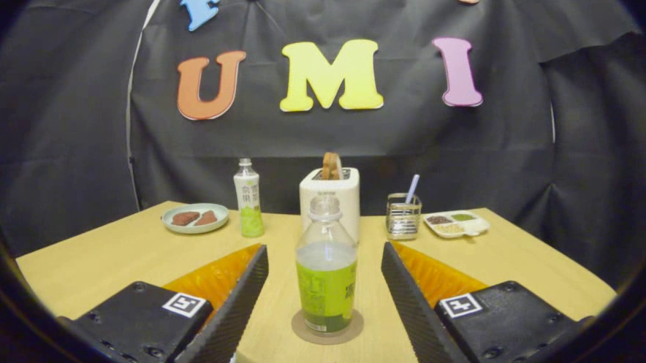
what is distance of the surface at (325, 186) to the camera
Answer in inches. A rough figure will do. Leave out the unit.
18
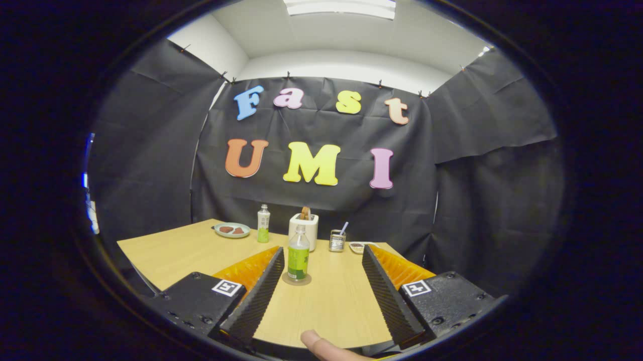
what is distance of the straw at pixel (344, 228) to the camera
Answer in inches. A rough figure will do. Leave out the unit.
31
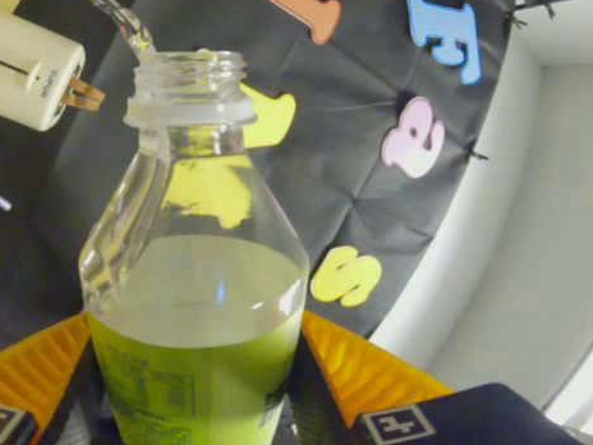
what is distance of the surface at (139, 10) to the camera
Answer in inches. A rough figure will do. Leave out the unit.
25
